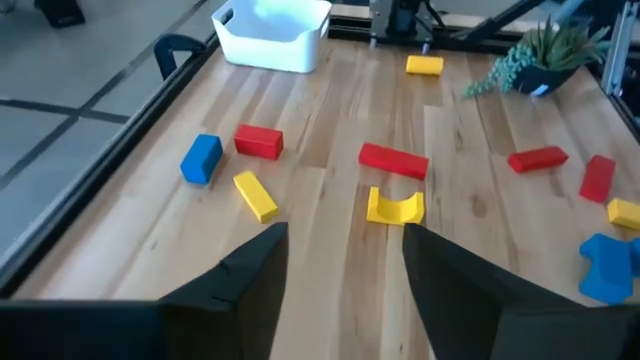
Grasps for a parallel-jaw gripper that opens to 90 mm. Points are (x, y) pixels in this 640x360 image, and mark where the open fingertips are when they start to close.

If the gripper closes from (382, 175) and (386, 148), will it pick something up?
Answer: Yes

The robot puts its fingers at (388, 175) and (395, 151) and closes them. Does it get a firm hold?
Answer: Yes

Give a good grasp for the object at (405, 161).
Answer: [[384, 181], [389, 144]]

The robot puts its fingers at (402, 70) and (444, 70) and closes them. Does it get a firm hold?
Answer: Yes

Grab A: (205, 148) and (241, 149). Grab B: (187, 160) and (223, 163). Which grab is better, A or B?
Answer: B

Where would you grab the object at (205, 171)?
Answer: [[200, 188], [222, 141]]

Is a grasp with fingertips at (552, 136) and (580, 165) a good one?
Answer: No

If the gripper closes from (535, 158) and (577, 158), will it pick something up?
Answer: No

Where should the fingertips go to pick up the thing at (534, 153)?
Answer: [[512, 151], [558, 173]]

